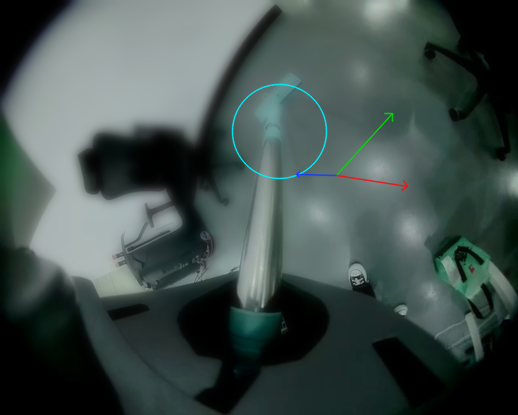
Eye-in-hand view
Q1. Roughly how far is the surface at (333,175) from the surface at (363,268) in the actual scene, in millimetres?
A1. 546

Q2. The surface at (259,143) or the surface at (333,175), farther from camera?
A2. surface at (259,143)

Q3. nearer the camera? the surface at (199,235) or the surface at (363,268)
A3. surface at (363,268)

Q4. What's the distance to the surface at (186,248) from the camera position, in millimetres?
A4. 1300

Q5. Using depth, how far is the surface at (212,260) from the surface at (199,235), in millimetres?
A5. 547

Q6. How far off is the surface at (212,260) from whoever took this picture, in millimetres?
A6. 1747

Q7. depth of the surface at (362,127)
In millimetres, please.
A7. 412

